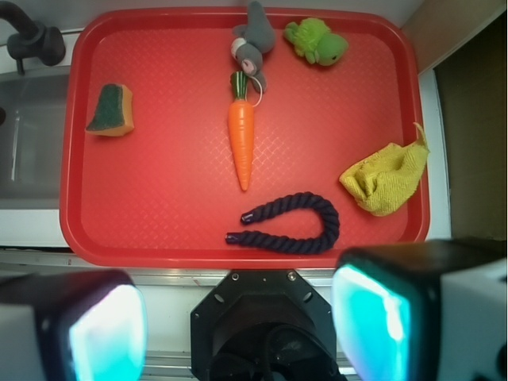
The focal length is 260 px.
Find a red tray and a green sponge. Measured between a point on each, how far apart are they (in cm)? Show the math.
Red tray: at (159, 230), depth ≈ 29.0 cm
Green sponge: at (112, 111), depth ≈ 27.3 cm
Offset across the image ≈ 13.7 cm
Depth offset = 29.0 - 27.3 = 1.7 cm
Distance = √(offset across the image² + depth offset²) = √(13.7² + 1.7²) = 13.8 cm
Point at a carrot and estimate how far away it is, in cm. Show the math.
Location: (242, 143)
Opposite edges: (240, 71), (240, 186)
Size in pixels = 186 - 71 = 115 px
Real size ≈ 12.5 cm
Depth = focal length × real size / size in pixels = 260 × 12.5 / 115 = 28.3 cm
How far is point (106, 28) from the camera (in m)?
0.30
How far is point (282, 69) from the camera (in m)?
0.31
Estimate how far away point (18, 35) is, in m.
0.26
